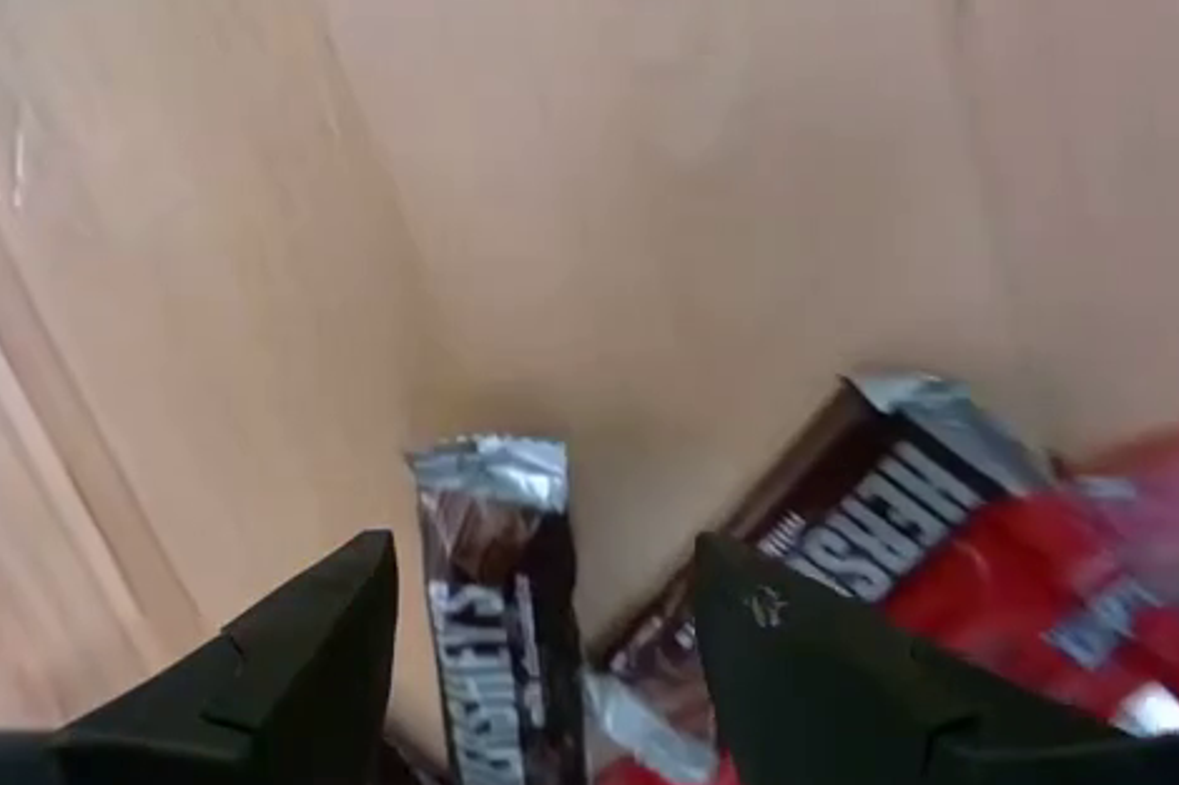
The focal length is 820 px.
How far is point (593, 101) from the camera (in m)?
0.13
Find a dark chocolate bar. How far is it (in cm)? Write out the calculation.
Pixel: (492, 477)
Opposite edges: (434, 631), (572, 620)
Span in pixels = √((572 - 434)² + (631 - 620)²) = 138 px
True span ≈ 2.5 cm
Depth = focal length × true span / span in pixels = 820 × 2.5 / 138 = 14.9 cm
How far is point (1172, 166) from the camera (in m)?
0.12
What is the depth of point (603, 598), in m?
0.16
